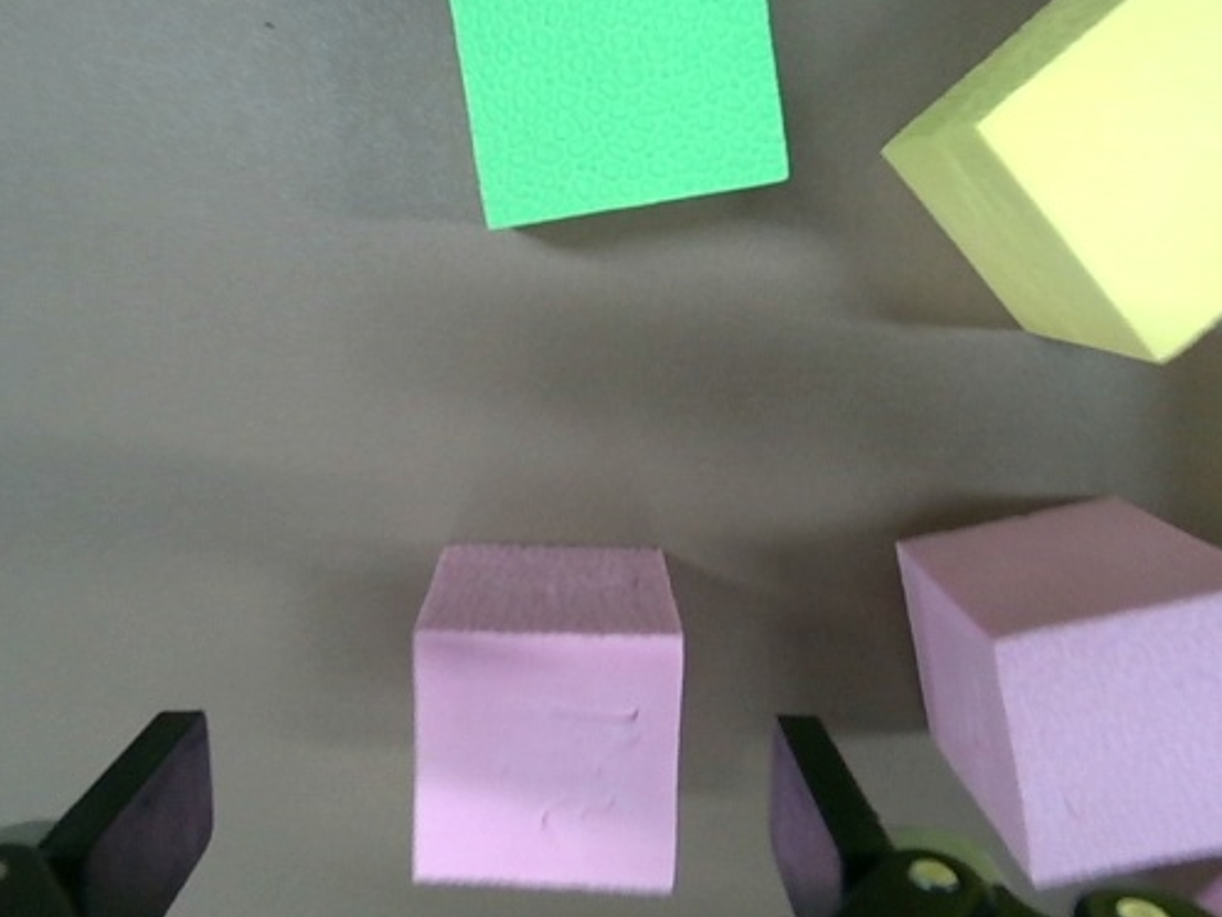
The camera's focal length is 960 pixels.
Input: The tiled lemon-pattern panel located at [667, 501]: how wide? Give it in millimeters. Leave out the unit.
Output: not in view
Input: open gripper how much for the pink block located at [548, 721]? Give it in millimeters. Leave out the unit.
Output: 58
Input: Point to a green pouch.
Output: can't see any green pouch
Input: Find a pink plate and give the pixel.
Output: can't see any pink plate
